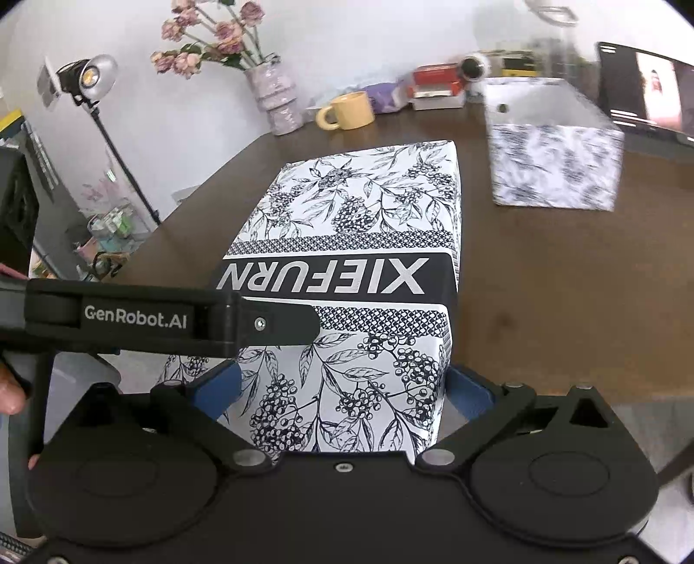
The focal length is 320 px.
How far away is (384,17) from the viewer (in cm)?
60.9

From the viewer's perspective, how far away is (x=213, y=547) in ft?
0.104

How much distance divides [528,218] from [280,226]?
0.894 feet

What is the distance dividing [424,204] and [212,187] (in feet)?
2.333

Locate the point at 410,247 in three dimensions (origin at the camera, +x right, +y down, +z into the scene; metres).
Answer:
(0.031, -0.017, 0.144)

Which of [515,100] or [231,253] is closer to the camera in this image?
[231,253]

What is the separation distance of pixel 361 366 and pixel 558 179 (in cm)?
31.2

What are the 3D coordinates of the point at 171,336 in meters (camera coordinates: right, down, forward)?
(-0.043, 0.013, 0.073)

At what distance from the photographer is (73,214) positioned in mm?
1855

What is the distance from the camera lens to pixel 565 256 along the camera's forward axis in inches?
10.11

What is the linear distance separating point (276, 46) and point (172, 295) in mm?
1000

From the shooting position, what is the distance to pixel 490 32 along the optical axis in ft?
1.769

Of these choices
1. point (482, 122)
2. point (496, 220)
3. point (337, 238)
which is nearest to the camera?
point (337, 238)

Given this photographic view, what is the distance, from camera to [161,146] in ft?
3.975

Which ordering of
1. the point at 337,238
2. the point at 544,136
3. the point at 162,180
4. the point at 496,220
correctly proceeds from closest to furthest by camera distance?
the point at 337,238 → the point at 544,136 → the point at 496,220 → the point at 162,180

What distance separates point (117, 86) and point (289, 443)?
165.2 centimetres

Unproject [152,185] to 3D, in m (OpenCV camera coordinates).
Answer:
(-1.002, -0.526, 1.433)

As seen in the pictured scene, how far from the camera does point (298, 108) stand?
85.9 centimetres

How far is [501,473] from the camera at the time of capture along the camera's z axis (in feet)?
0.152

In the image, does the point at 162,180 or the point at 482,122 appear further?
the point at 162,180

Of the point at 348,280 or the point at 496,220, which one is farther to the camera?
the point at 496,220

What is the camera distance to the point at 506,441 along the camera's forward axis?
5.5 centimetres

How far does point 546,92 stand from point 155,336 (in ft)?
2.036
